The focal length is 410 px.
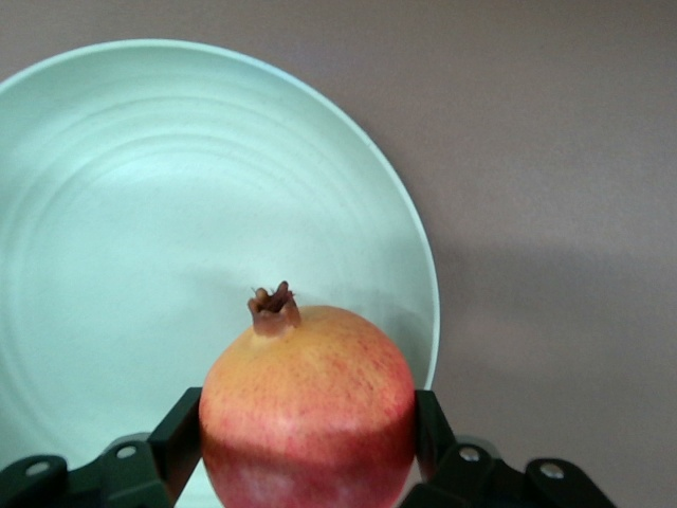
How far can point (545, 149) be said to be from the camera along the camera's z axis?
0.607 feet

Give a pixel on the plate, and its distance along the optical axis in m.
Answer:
(159, 212), 0.186 m

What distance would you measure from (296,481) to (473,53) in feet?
0.592

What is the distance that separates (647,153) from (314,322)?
0.564 feet

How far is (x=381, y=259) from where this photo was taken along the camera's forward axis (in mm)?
181

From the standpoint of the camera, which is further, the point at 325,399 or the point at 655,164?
the point at 655,164

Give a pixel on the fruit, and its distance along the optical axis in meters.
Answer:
[307, 402], 0.112 meters

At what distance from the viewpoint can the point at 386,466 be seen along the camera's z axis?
0.116m

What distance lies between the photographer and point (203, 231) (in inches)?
7.39

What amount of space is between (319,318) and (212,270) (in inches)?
3.10

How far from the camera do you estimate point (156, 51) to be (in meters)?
0.158

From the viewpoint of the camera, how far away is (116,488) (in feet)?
0.314

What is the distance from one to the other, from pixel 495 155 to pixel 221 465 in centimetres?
16.4

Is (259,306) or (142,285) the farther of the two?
(142,285)

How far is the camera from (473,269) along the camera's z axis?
0.630 ft

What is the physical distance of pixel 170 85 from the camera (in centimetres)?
17.2

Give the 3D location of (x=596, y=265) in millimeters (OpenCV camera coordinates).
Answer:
(120, 4, 191)

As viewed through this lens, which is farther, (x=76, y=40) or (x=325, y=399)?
(x=76, y=40)

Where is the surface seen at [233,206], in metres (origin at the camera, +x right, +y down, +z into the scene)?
(-0.049, -0.022, 0.186)
